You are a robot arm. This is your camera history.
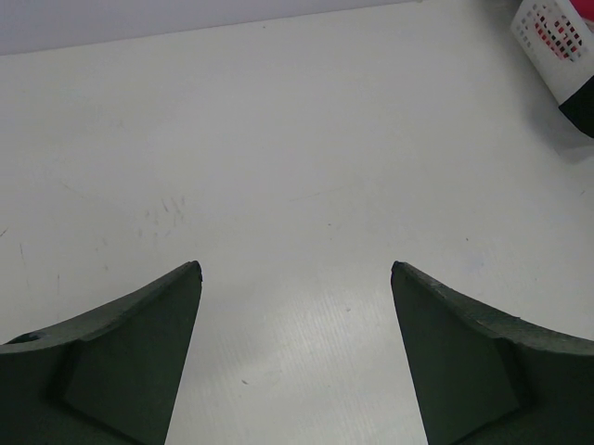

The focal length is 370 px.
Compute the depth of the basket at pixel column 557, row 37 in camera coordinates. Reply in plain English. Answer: Relative to the camera, the basket at pixel column 557, row 37 sits at a depth of 0.491 metres.
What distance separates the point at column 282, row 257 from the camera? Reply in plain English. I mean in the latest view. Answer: Along the camera's viewing axis, the point at column 282, row 257 is 0.411 metres out.
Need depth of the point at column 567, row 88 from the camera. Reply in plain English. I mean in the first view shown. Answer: The point at column 567, row 88 has a depth from the camera of 0.510 metres.
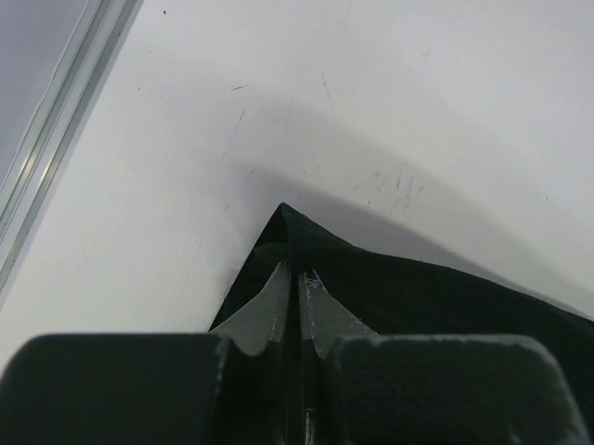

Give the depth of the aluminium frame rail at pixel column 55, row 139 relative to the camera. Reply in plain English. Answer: From the viewpoint of this photo, the aluminium frame rail at pixel column 55, row 139 is 0.313 metres away.
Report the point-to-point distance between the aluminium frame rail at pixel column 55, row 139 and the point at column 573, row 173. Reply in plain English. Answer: Taking depth into account, the aluminium frame rail at pixel column 55, row 139 and the point at column 573, row 173 are 0.458 metres apart.
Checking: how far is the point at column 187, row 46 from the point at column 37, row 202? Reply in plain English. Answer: Going straight from the point at column 187, row 46 to the point at column 37, row 202 covers 0.186 metres.
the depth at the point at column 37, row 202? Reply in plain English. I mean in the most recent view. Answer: The point at column 37, row 202 is at a depth of 0.309 metres.
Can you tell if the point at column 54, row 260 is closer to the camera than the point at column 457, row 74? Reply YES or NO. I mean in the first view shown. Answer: YES
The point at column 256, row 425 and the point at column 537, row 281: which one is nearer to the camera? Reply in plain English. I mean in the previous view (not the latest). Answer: Comparing how far the point at column 256, row 425 and the point at column 537, row 281 are from the camera, the nearer is the point at column 256, row 425.
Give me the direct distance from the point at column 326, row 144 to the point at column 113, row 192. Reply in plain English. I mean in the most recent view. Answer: Taking depth into account, the point at column 326, row 144 and the point at column 113, row 192 are 0.187 metres apart.
